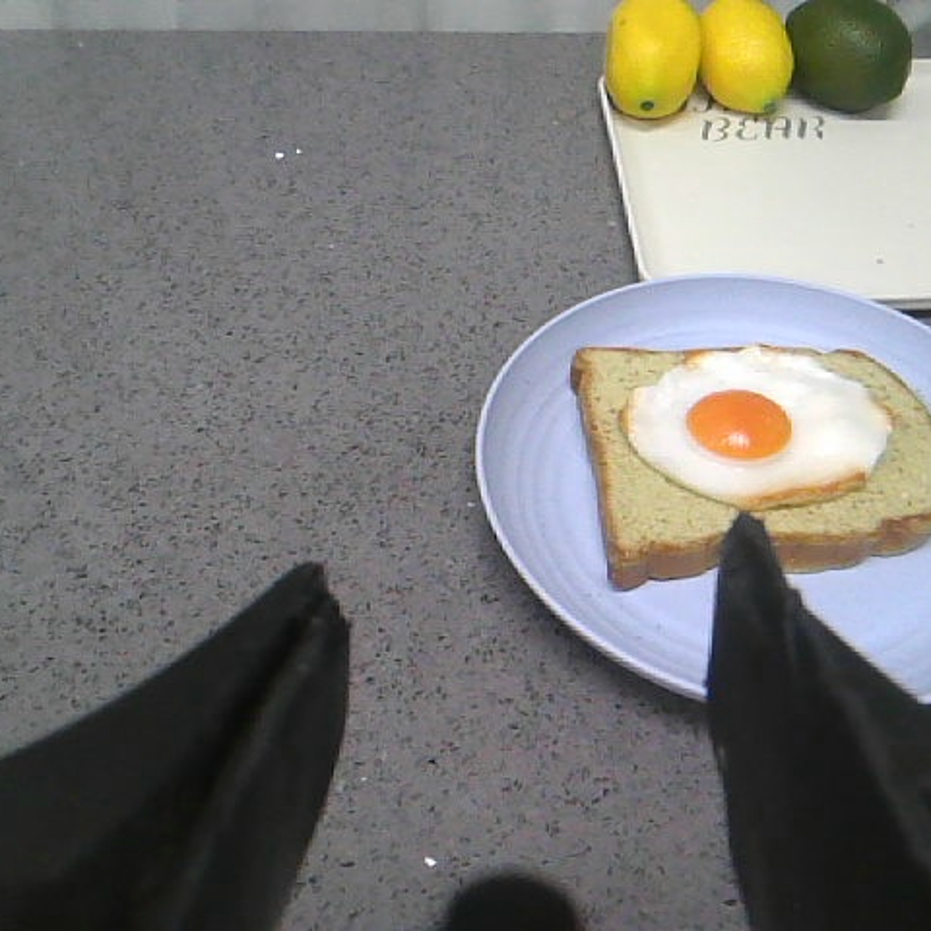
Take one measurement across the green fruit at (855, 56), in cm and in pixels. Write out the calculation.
Real span ≈ 6.9 cm
Edge pixels: (796, 56), (910, 56)
Span in the image = 910 − 796 = 114 px
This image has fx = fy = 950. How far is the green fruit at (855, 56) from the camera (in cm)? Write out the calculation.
Distance = focal length × real span / span in the image = 950 × 6.9 / 114 = 57.5 cm
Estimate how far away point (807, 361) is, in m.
0.403
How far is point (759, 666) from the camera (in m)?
0.104
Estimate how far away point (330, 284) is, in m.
0.491
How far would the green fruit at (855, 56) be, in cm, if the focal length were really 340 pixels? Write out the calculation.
Distance = focal length × real span / span in the image = 340 × 6.9 / 114 = 20.6 cm
